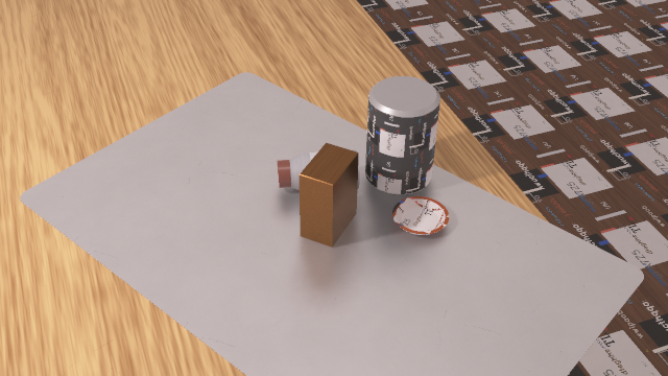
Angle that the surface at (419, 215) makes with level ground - 0°
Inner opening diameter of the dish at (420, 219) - 5.1 cm
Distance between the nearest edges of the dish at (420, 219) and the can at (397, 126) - 1.0 cm
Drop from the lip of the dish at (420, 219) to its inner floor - 0.7 cm
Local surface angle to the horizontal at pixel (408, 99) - 0°
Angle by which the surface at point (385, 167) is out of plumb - 0°
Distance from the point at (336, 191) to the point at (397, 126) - 9.8 cm
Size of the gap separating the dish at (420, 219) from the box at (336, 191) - 3.8 cm
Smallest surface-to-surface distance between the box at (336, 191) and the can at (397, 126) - 4.3 cm
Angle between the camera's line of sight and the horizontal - 40°
